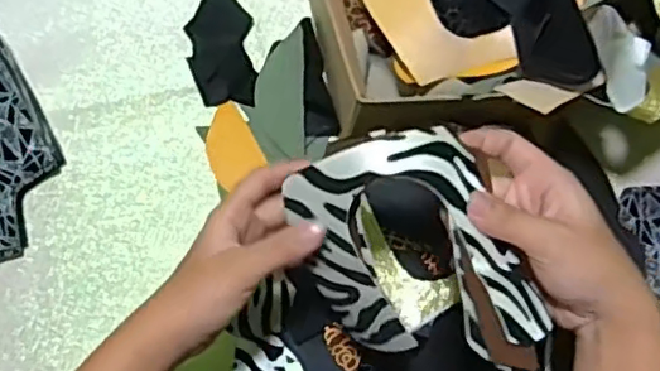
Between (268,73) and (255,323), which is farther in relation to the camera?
(268,73)

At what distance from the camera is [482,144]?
1.374ft

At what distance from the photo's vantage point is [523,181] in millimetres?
411

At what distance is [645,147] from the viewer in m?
0.618

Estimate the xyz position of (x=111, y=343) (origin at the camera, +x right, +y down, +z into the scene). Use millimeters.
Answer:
(-119, 87, 388)

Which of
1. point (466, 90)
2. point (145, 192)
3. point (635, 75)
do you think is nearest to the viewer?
point (635, 75)

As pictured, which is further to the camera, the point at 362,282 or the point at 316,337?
the point at 316,337

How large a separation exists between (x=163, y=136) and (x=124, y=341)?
244mm

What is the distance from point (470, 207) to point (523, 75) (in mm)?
169

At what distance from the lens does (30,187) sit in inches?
22.40

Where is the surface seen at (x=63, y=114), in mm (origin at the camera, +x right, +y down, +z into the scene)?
(-220, -59, 593)

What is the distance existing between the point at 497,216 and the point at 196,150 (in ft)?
0.946

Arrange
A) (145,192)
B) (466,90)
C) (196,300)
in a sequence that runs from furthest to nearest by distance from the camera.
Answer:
1. (145,192)
2. (466,90)
3. (196,300)

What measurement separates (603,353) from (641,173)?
268mm

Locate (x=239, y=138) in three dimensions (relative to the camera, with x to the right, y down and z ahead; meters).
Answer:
(-0.074, -0.038, 0.594)

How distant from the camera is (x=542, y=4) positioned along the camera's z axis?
501 mm

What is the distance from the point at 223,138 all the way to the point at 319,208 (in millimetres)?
212

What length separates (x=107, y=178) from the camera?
0.586 m

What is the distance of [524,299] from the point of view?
38.8cm

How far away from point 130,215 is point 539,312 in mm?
332

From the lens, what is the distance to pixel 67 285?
560 millimetres

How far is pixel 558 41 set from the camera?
50.2 centimetres

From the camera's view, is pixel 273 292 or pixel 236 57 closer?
pixel 273 292
